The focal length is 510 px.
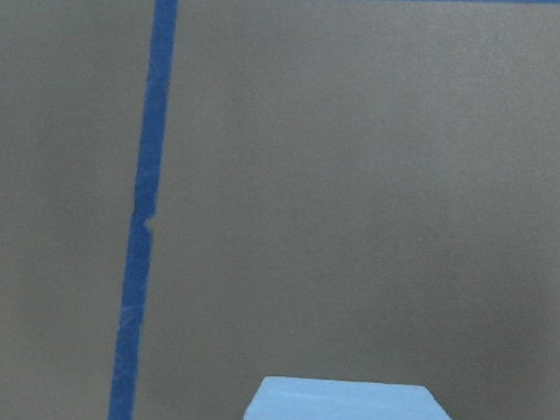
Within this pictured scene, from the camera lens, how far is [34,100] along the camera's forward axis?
0.22 m

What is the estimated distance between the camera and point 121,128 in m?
0.22

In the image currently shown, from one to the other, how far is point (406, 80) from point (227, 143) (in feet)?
0.26

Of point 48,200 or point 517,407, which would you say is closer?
point 517,407

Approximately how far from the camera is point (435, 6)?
0.685 feet

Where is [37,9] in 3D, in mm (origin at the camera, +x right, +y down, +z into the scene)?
(-108, -89, 226)

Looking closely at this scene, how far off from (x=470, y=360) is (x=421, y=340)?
20 mm

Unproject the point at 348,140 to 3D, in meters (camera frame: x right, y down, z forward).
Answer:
(0.028, -0.028, 0.206)

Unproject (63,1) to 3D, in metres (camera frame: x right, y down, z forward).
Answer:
(-0.096, -0.093, 0.225)

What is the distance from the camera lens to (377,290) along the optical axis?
0.20m

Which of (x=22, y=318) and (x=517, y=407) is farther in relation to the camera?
(x=22, y=318)

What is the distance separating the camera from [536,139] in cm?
19.9

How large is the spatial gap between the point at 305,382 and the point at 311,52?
132 mm

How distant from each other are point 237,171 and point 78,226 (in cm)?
7.1

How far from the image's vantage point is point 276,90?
21.1 centimetres

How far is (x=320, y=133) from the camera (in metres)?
0.21

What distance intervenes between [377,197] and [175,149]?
0.09m

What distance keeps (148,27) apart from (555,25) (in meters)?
0.17

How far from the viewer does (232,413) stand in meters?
0.20

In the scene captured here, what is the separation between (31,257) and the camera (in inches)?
8.42
